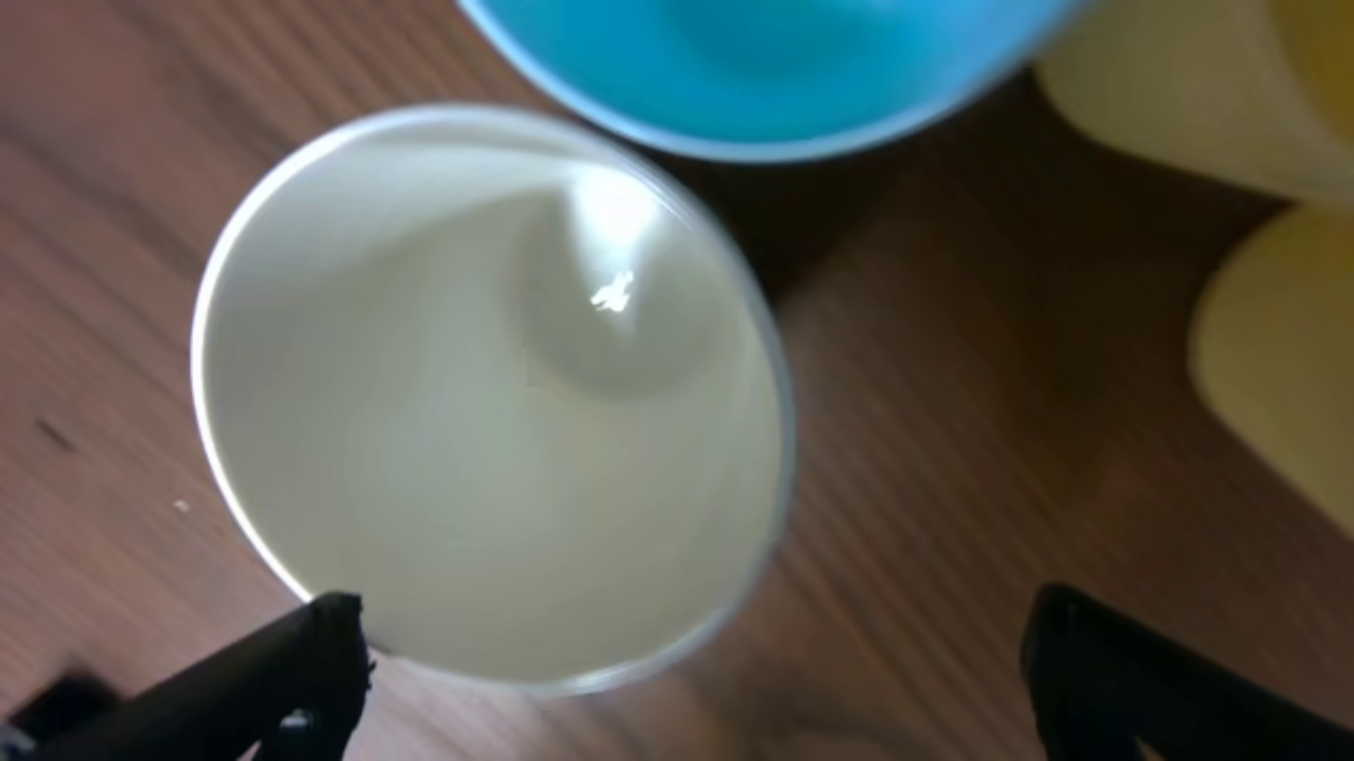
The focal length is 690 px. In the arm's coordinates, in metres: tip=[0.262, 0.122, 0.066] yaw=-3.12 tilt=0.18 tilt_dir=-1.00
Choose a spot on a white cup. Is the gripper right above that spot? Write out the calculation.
White cup: pixel (1200, 83)
Going straight down, the gripper lands at: (676, 624)
Offset right in the image ≈ 0.058 m
Offset up in the image ≈ 0.071 m
Image right, in the arm's axes = (cos(yaw), sin(yaw)) = (cos(-3.12), sin(-3.12)) = (-1.000, -0.022)
Image up, in the arm's axes = (-sin(yaw), cos(yaw)) = (0.022, -1.000)
Move = offset right * image right + offset up * image up = 0.058 * (-1.000, -0.022) + 0.071 * (0.022, -1.000) = (-0.056, -0.072) m
Target = tip + move = (0.262, 0.122) + (-0.056, -0.072) = (0.206, 0.050) m
Distance to move = sqrt((-0.056)^2 + (-0.072)^2) = 0.091 m
Lined up (within 0.02 m)? 0.091 >= 0.02, so no
